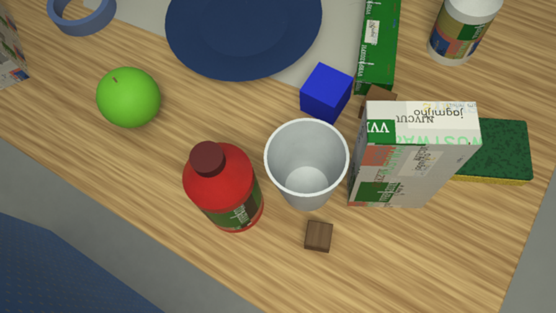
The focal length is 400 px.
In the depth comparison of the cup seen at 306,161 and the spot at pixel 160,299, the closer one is the cup seen at 306,161.
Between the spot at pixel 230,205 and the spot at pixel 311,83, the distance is 0.194 meters.
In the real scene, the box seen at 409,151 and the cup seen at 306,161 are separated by 0.179 meters, point to point.
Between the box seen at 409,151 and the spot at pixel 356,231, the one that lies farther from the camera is the spot at pixel 356,231.
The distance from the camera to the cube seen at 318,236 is 0.435 meters.
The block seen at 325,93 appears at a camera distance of 0.479 meters.
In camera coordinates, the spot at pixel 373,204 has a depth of 0.460 meters.
